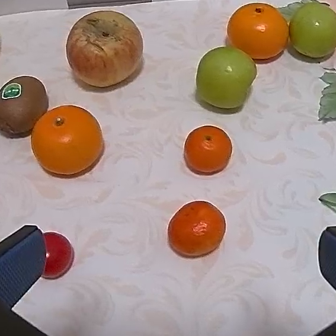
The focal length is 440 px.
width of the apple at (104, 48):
0.070 meters
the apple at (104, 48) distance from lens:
0.382 meters
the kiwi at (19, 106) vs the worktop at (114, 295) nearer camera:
the worktop
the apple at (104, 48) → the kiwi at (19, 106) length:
0.091 meters
